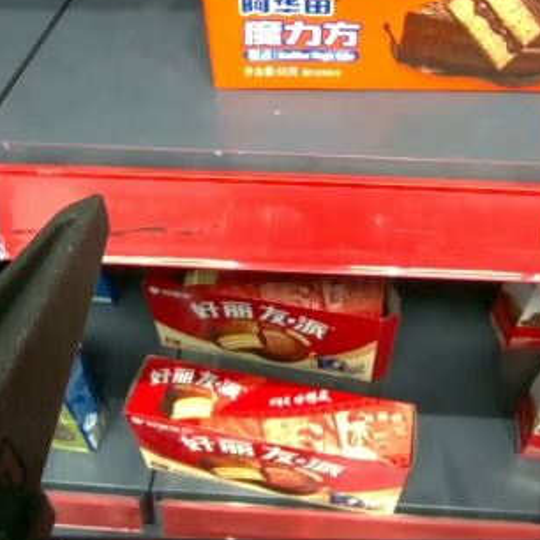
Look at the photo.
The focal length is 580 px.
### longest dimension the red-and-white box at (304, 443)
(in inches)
9.5in.

